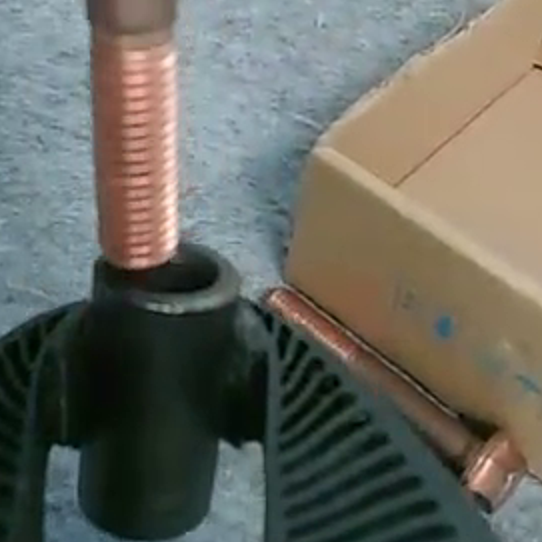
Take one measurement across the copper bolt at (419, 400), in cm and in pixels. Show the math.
True size ≈ 6.4 cm
Edges: (323, 311), (513, 488)
Apparent size = sqrt((513 - 323)^2 + (488 - 311)^2) = 260 px
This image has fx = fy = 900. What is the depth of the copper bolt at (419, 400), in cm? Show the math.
Depth = focal length * true size / apparent size = 900 * 6.4 / 260 = 22.2 cm
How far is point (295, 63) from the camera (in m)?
0.33
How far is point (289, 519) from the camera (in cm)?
8.7
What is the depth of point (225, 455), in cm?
21.7
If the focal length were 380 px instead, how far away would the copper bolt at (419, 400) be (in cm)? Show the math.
Depth = focal length * true size / apparent size = 380 * 6.4 / 260 = 9.4 cm
